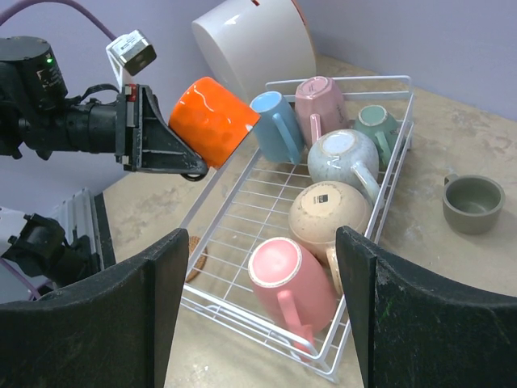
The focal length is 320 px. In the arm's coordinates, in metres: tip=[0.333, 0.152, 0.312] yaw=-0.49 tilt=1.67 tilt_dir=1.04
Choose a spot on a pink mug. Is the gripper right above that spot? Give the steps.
Pink mug: at (293, 290)
Where the gripper would land: below the image
Gap right in the image ≈ -0.028 m
Gap up in the image ≈ 0.057 m
Image right, in the arm's axes = (cos(yaw), sin(yaw)) = (cos(-0.49), sin(-0.49)) = (0.882, -0.471)
Image up, in the arm's axes = (-sin(yaw), cos(yaw)) = (0.471, 0.882)
Move = gap right × image right + gap up × image up = -0.028 × (0.882, -0.471) + 0.057 × (0.471, 0.882) = (0.002, 0.063) m
New position = tip + move = (0.333, 0.152) + (0.002, 0.063) = (0.335, 0.215) m
Distance to move = √(0.002² + 0.063²) = 0.063 m
Lined up (within 0.02 m)? 0.063 ≥ 0.02, so no
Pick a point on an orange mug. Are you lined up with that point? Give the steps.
Orange mug: at (211, 119)
Where the gripper would land: below the image
Gap right in the image ≈ -0.081 m
Gap up in the image ≈ 0.229 m
Image right, in the arm's axes = (cos(yaw), sin(yaw)) = (cos(-0.49), sin(-0.49)) = (0.882, -0.471)
Image up, in the arm's axes = (-sin(yaw), cos(yaw)) = (0.471, 0.882)
Move = gap right × image right + gap up × image up = -0.081 × (0.882, -0.471) + 0.229 × (0.471, 0.882) = (0.036, 0.240) m
New position = tip + move = (0.333, 0.152) + (0.036, 0.240) = (0.369, 0.392) m
Distance to move = √(0.036² + 0.240²) = 0.243 m
Lined up (within 0.02 m)? 0.243 ≥ 0.02, so no
